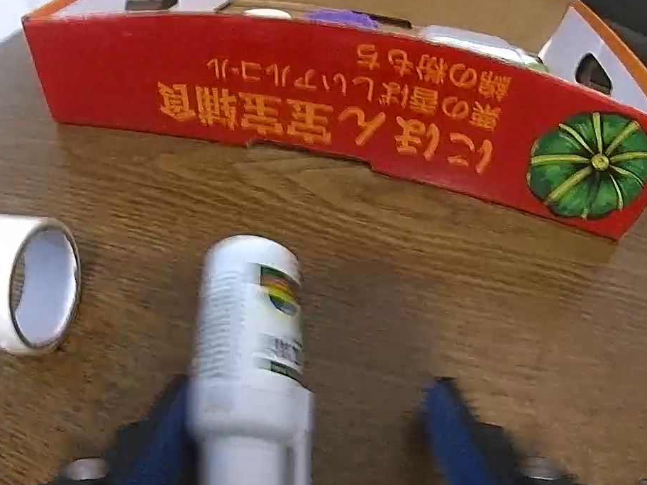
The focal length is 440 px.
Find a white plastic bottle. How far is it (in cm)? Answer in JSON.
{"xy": [250, 354], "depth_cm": 10.3}
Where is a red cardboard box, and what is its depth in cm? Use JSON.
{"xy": [321, 98], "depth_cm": 16.8}
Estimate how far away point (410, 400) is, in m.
0.127
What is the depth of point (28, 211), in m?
0.172
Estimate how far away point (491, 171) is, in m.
0.172
